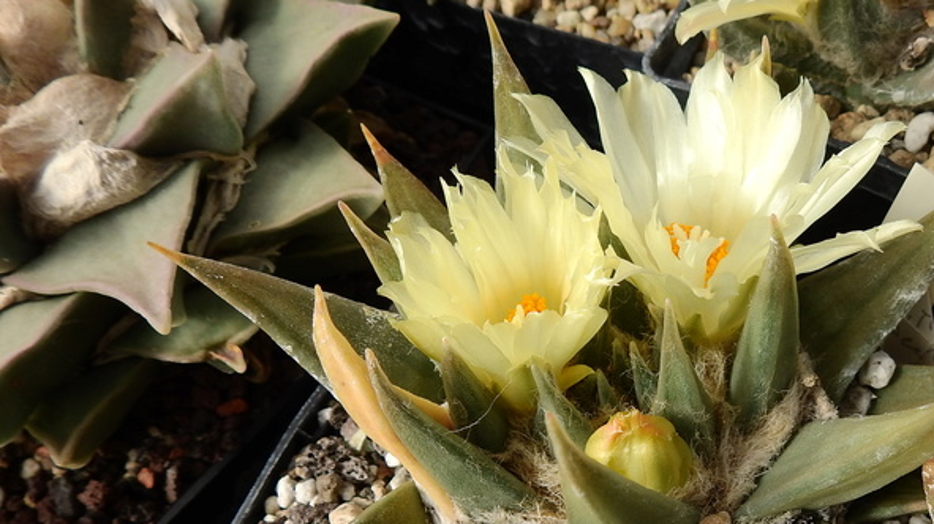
Give the 3D distance separating the pale yellow flower at (710, 183) and the flower bud at (644, 450).
A) 0.7 inches B) 1.6 inches C) 1.1 inches D) 0.5 inches
B) 1.6 inches
Looking at this photo, what's the depth of the flower bud at (644, 450)?
A) 7.0 inches B) 13.9 inches
A) 7.0 inches
How far does the camera sit from the pale yellow flower at (710, 183)?
A) 4.1 inches B) 14.3 inches C) 7.7 inches D) 2.2 inches
C) 7.7 inches
